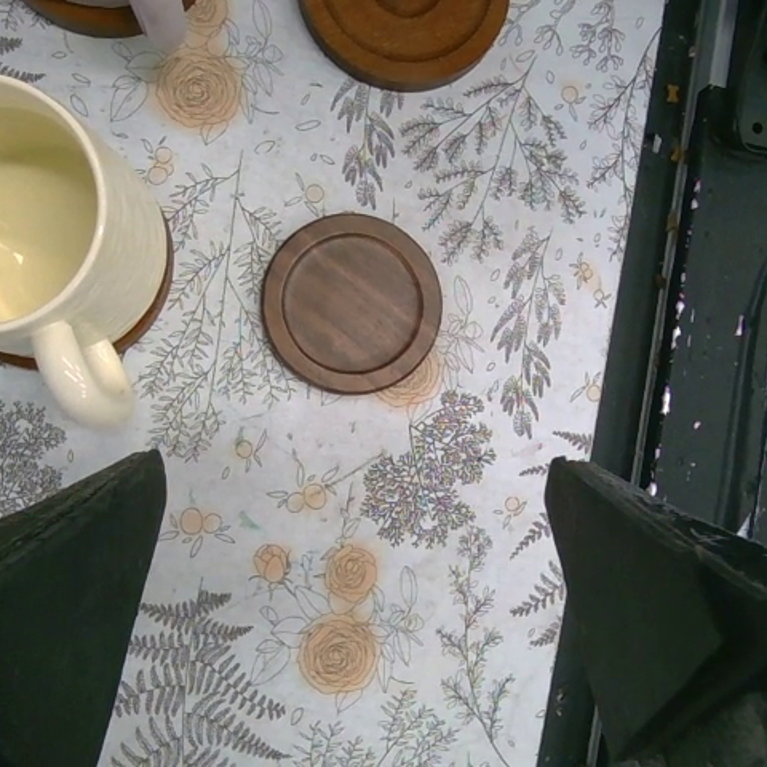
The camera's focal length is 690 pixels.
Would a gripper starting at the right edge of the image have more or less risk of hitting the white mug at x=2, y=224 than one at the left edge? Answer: Less.
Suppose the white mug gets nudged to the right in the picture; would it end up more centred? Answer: Yes.
